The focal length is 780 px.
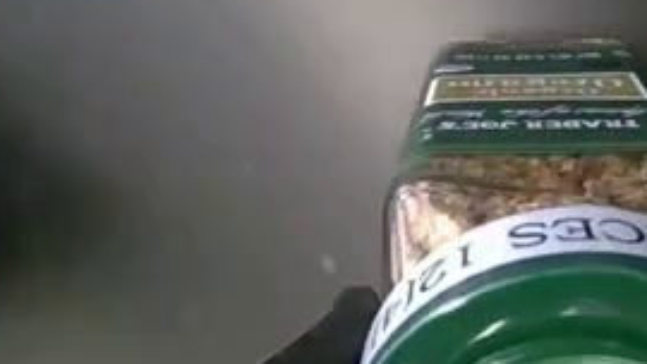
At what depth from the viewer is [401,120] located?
189mm

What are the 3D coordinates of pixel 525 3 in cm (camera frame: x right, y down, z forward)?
(4.6, -4.1, 17.2)

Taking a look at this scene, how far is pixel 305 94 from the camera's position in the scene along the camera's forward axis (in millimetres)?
199

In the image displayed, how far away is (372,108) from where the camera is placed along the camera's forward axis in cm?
19.2

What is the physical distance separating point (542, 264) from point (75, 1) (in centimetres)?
18.4

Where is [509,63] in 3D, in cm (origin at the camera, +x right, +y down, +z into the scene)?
(3.3, -2.1, 13.4)

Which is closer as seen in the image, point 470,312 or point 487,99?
point 470,312

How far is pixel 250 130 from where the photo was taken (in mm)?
207

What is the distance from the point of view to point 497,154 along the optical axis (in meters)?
0.092

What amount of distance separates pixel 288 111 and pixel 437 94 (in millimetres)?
85

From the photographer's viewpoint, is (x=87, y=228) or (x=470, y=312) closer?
(x=470, y=312)

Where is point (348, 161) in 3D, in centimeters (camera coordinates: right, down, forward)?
(0.7, -0.5, 19.7)

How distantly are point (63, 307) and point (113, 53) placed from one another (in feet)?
0.251

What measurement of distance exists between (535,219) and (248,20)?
139 millimetres

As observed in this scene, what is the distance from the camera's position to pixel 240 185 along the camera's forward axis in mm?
211

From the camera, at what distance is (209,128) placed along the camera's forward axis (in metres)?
0.212

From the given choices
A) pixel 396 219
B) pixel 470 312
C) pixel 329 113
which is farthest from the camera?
pixel 329 113

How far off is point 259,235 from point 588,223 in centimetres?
14.4

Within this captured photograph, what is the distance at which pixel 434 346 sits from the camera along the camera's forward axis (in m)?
0.070

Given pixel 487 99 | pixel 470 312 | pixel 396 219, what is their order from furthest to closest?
1. pixel 487 99
2. pixel 396 219
3. pixel 470 312

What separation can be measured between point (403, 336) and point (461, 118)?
0.044 metres

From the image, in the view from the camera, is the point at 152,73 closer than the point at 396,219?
No

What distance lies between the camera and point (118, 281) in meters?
0.233
